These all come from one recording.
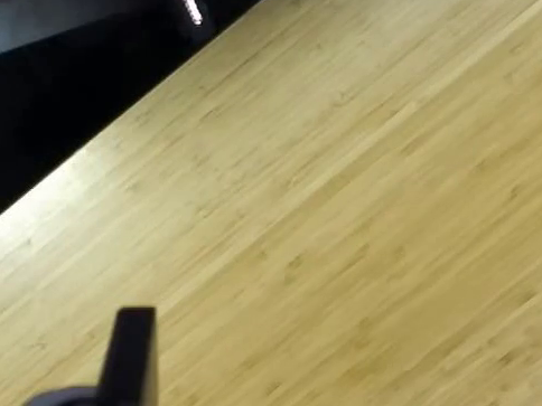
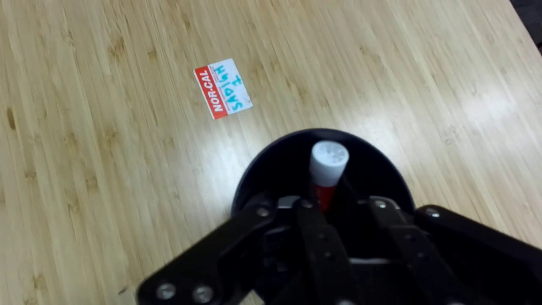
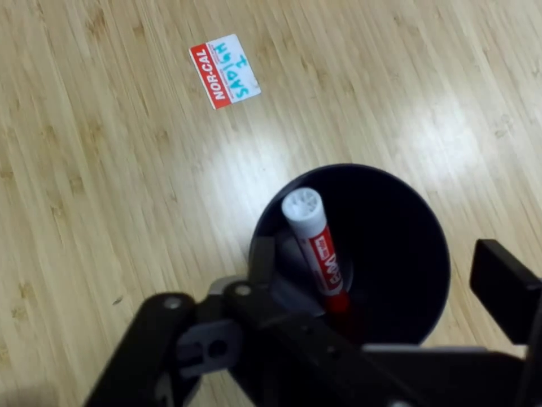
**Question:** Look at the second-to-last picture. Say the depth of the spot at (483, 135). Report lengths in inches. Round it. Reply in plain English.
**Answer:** The distance between the lens and the spot at (483, 135) is 12 inches.

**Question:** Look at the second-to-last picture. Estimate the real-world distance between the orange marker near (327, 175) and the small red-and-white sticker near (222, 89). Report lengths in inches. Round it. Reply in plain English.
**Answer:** Between the orange marker near (327, 175) and the small red-and-white sticker near (222, 89), the distance is 6 inches.

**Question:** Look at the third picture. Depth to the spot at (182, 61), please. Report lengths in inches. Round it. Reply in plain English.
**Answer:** The spot at (182, 61) is at a depth of 12 inches.

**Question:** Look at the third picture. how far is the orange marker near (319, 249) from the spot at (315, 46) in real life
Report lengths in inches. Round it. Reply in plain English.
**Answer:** The real-world distance between the spot at (315, 46) and the orange marker near (319, 249) is approximately 7 inches.

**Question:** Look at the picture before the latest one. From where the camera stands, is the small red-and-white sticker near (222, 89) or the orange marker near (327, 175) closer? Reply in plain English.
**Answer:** Comparing the small red-and-white sticker near (222, 89) with the orange marker near (327, 175), the nearer to the camera is the orange marker.

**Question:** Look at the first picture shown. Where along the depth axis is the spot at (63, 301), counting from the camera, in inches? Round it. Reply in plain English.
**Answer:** The spot at (63, 301) is at a depth of 27 inches.

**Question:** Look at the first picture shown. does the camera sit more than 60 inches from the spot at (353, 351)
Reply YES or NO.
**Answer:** NO.

